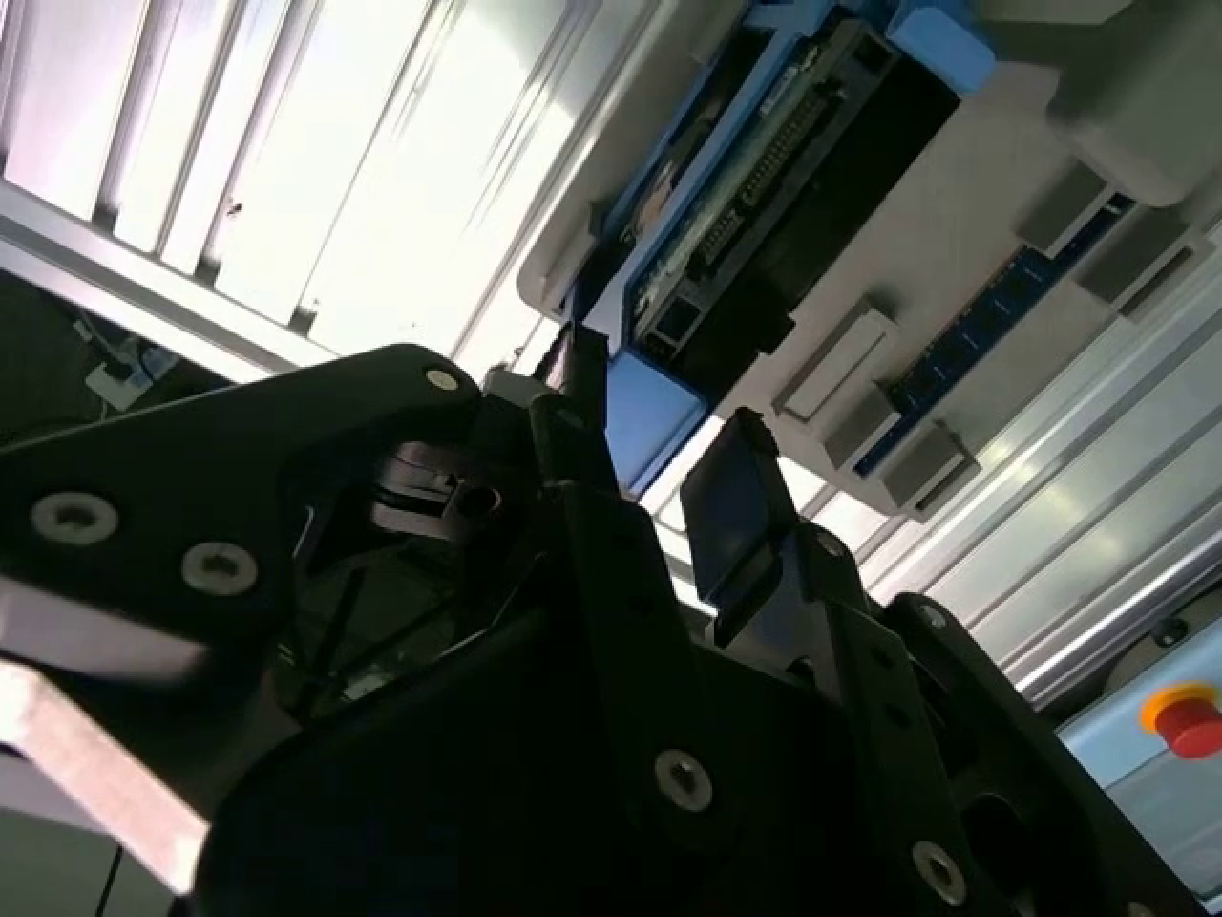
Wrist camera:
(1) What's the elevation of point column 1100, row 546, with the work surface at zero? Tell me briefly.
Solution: Measured up from the work surface, point column 1100, row 546 is at 0.0 cm.
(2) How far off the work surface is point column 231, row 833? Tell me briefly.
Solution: Point column 231, row 833 is 26.1 cm above the work surface.
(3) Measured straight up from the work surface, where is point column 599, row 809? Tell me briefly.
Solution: Measured up from the work surface, point column 599, row 809 is at 25.4 cm.
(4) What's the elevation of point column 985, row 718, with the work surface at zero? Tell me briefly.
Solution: Measured up from the work surface, point column 985, row 718 is at 22.4 cm.
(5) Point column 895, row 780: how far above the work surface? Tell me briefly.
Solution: Relative to the work surface, the height of point column 895, row 780 is 24.6 cm.
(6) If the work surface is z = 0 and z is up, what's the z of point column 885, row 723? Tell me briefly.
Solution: Point column 885, row 723 is 23.7 cm above the work surface.
